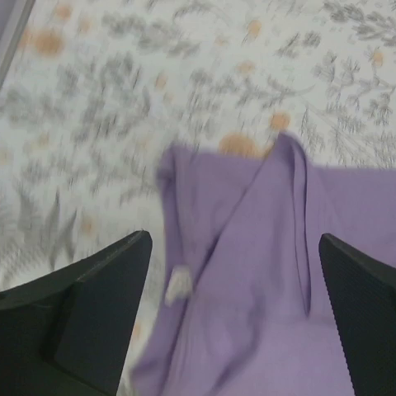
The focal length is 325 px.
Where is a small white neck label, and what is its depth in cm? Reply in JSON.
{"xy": [177, 285], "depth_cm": 30.5}
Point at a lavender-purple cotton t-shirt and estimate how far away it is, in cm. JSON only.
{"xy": [374, 239], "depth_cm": 32.5}
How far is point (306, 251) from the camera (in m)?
0.320
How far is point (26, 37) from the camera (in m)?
0.328
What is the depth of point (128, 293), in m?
0.123
